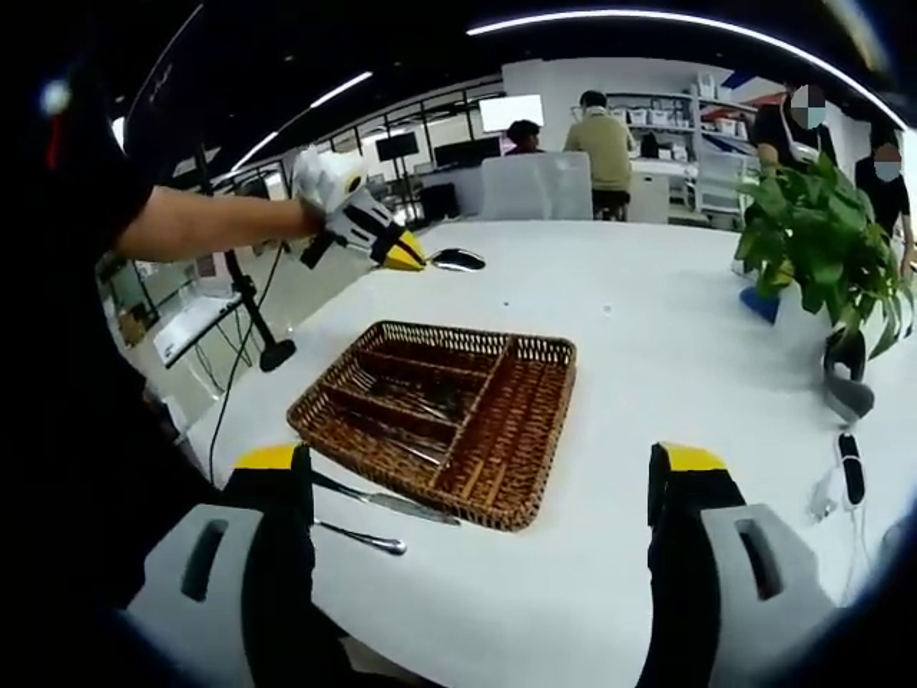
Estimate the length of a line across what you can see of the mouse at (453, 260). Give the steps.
Physical size: about 6.4 cm
Endpoints: (429, 260), (483, 260)
Apparent size = 483 - 429 = 54 px
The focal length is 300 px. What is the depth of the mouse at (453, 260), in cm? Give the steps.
Distance = focal length * physical size / apparent size = 300 * 6.4 / 54 = 35.6 cm
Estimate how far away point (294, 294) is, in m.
3.124
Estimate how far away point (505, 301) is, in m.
0.614
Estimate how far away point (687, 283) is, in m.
0.549
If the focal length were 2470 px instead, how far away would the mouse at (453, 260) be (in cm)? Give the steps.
Distance = focal length * physical size / apparent size = 2470 * 6.4 / 54 = 292.7 cm
